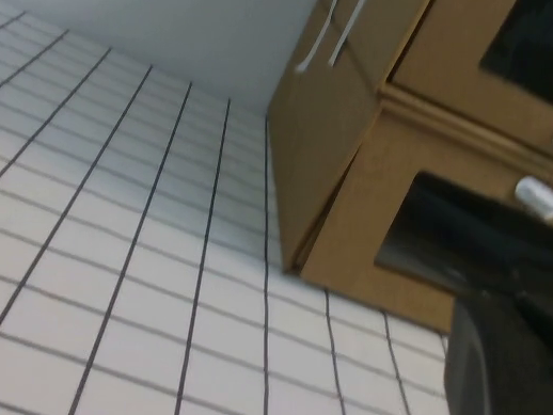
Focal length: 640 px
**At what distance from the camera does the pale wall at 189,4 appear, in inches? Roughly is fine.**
Around 27 in.

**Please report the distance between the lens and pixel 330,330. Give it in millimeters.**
Around 438 mm.

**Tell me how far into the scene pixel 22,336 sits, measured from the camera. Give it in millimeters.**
Around 310 mm.

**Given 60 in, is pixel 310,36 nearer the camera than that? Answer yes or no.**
Yes.

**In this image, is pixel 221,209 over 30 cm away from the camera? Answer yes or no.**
Yes.

